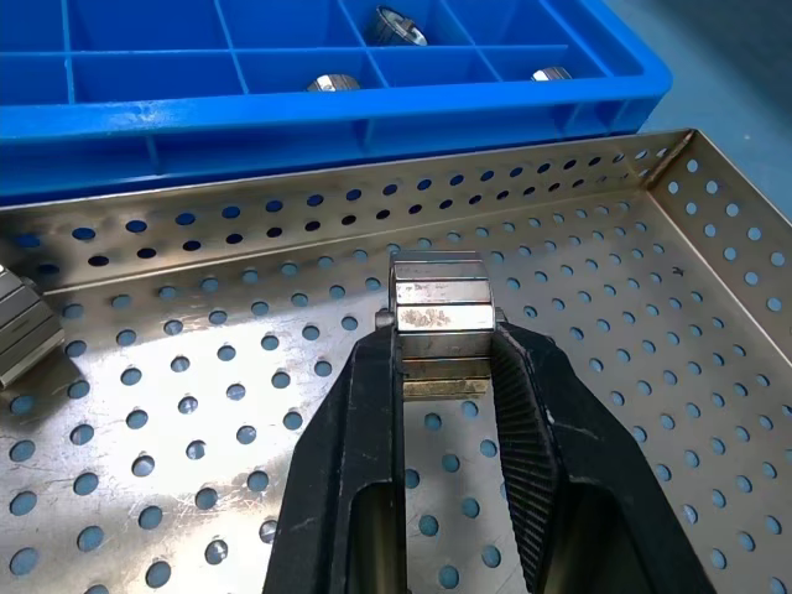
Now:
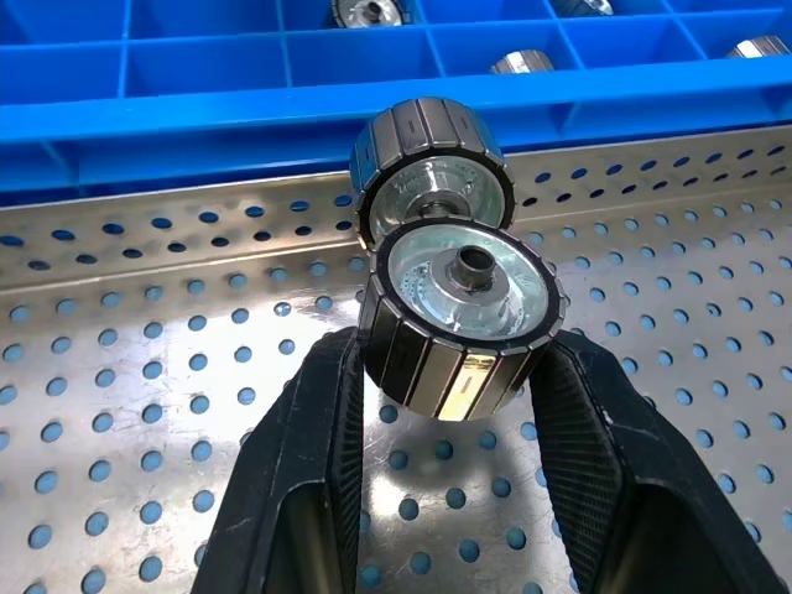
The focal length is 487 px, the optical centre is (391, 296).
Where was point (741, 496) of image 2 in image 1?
hidden
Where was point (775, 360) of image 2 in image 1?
[587, 354]
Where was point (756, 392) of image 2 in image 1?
hidden
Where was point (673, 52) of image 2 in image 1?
[479, 79]
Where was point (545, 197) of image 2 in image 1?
[363, 214]
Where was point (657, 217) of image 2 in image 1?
[478, 229]
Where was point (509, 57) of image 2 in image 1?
[318, 80]
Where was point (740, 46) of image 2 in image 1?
[535, 75]
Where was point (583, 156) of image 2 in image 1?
[389, 172]
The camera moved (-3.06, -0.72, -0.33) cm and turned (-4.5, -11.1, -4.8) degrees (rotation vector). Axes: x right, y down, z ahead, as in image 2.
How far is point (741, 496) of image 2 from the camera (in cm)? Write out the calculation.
Same point in image 1: hidden, so can't triangulate
Depth: about 15.4 cm
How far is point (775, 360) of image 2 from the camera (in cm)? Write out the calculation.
Same point in image 1: (587, 354)
Lens distortion: small
Corrected for the turn = (587, 354) rotated by (4.5, 11.1, 4.8) degrees = (701, 341)
Shift in x = 701 - 775 = -74 px
Pixels from centre = 701 - 391 = 310 px
Depth = (focal length * move right - pixels from centre * move ahead) / shift = (487 * (-3.06) - 310 * (-0.33)) / (-74) = (-1490.22 - (-102.3)) / (-74) = -1387.92 / (-74) = 18.8 cm
